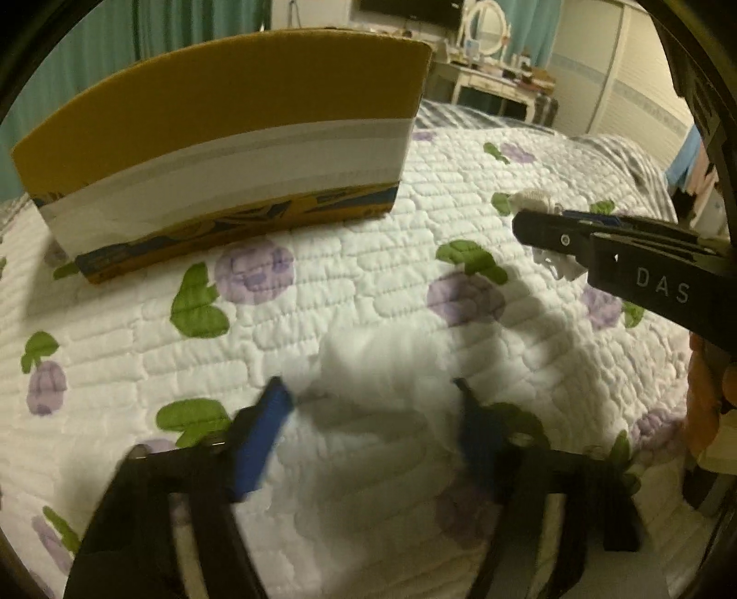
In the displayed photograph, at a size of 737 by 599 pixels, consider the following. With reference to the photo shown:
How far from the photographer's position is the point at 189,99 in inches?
2.79

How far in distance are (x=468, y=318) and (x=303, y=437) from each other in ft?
0.337

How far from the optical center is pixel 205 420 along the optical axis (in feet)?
0.338

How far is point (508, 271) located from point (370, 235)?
0.307 feet

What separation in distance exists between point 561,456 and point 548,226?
0.330ft

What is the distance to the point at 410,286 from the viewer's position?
15.5cm

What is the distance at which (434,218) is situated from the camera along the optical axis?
7.45 inches

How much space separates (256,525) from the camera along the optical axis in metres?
0.079

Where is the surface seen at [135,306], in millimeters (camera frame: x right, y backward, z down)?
(-129, -121, -2)

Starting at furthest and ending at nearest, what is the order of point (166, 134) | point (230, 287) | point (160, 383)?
1. point (230, 287)
2. point (160, 383)
3. point (166, 134)

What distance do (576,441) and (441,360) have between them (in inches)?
3.62

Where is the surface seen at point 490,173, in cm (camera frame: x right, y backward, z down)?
(11.7, -22.8, -12.8)

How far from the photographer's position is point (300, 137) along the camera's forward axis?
107 millimetres

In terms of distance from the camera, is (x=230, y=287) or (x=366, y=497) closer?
(x=366, y=497)

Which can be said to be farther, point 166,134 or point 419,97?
point 419,97

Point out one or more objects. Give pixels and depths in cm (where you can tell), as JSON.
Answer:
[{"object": "bed", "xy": [368, 285], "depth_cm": 15.1}, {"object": "white fluffy wad", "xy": [382, 364]}]

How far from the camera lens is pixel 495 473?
0.066m

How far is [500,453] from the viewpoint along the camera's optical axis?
0.231 ft
